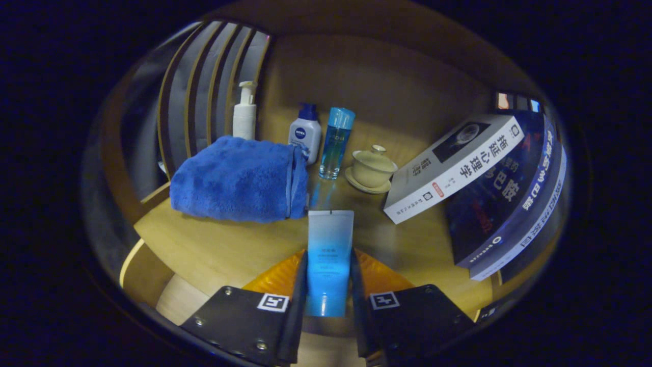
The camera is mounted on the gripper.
Q1. Range to the lidded cup at [373, 168]?
A1. around 240 mm

Q2. Looking at this photo, what's the depth of the white book at [458, 165]?
A2. around 146 mm

Q3. i need the depth for the tube at [329, 260]
A3. around 118 mm

